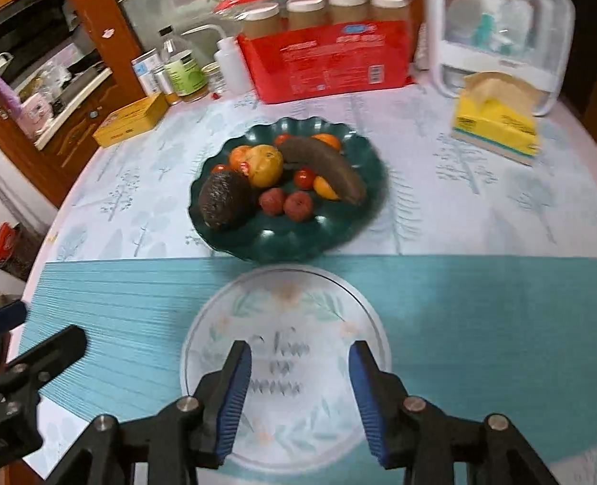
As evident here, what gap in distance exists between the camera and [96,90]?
123.0 centimetres

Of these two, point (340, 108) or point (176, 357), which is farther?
point (340, 108)

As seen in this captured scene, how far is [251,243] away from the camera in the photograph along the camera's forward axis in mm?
319

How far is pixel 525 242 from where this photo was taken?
0.869 feet

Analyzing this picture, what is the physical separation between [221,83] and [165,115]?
0.498ft

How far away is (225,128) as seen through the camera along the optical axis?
0.48 metres

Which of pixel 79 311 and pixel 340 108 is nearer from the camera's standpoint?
pixel 79 311

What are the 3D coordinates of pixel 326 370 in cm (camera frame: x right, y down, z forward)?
(2.5, 11.2, 24.0)

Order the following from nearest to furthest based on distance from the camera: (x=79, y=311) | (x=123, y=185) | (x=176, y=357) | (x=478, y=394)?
(x=478, y=394)
(x=176, y=357)
(x=79, y=311)
(x=123, y=185)

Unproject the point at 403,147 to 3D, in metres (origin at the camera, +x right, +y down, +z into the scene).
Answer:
(0.145, -0.136, 0.377)

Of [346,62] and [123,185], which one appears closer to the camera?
[346,62]

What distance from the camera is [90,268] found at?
0.37m

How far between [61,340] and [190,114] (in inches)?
22.50

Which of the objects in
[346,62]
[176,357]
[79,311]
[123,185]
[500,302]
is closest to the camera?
[500,302]

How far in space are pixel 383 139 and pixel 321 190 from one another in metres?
0.15

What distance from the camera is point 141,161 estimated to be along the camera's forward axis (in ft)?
1.63

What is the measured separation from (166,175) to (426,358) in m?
0.45

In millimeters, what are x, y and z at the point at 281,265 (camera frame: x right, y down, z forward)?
(-18, 24, 307)

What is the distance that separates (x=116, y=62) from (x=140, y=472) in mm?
887

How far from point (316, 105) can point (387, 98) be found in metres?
0.13

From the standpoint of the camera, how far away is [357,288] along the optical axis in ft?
0.91

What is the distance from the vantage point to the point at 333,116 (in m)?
0.44

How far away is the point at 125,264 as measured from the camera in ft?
1.16
